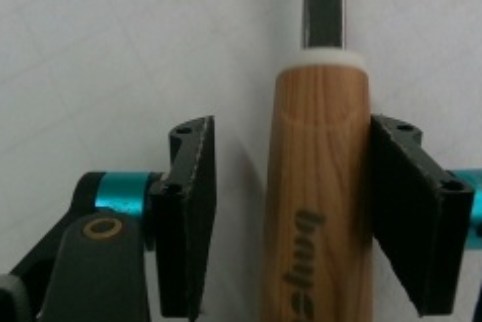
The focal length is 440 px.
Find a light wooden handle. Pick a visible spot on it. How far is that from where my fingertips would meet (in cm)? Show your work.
Where the fingertips would meet: pixel (279, 161), depth ~ 11.2 cm
Light wooden handle: pixel (318, 262), depth ~ 7.8 cm
Ahead = object depth - fingertip depth = 7.8 - 11.2 = -3.4 cm
Right of the fingertips ~ 0.4 cm
Down from the fingertips ~ 1.6 cm
Distance = sqrt(ahead**2 + right**2 + down**2) = sqrt((-3.4)**2 + 0.4**2 + 1.6**2) = 3.8 cm
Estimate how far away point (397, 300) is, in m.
0.101
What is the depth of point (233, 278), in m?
0.104
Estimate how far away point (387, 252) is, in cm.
8.3
